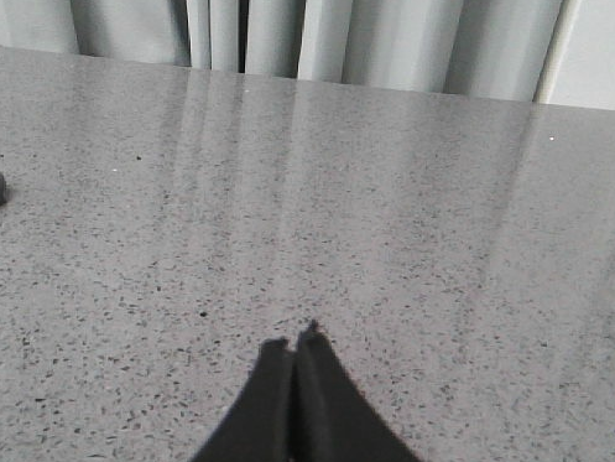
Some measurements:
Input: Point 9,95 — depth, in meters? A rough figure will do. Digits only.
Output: 0.48
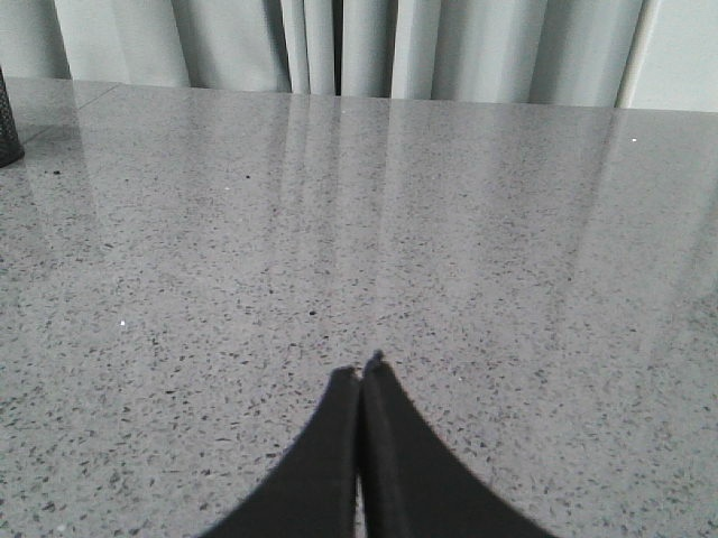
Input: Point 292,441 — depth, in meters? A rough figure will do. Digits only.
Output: 0.19
